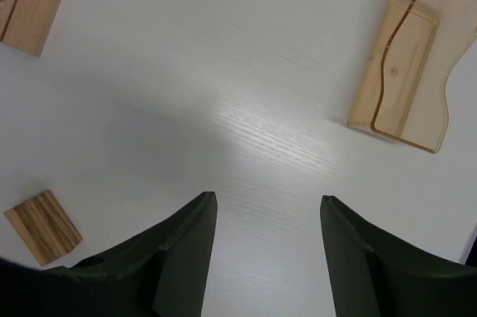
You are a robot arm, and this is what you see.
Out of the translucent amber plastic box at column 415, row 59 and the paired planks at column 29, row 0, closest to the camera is the paired planks.
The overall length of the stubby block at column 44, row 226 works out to 6 cm.
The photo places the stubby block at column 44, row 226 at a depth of 29 cm.
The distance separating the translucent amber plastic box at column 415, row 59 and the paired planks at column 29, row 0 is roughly 39 cm.
